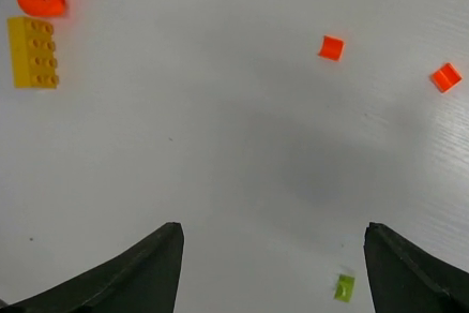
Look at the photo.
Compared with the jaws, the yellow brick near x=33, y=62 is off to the left.
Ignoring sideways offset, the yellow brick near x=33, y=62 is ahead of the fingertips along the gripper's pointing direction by 9.7 inches.
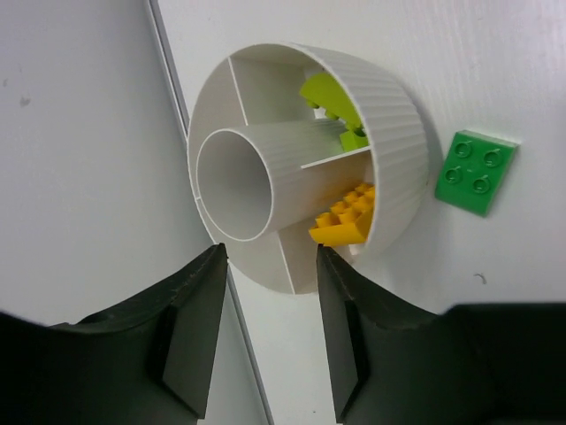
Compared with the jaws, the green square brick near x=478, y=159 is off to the right.
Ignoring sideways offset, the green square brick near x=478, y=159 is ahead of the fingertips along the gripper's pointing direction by 2.6 inches.
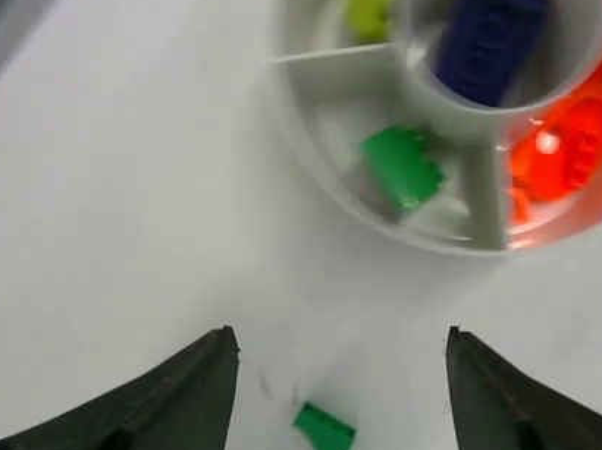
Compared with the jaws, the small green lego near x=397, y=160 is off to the right.
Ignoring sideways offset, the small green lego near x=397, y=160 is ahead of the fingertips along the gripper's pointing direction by 3.7 inches.
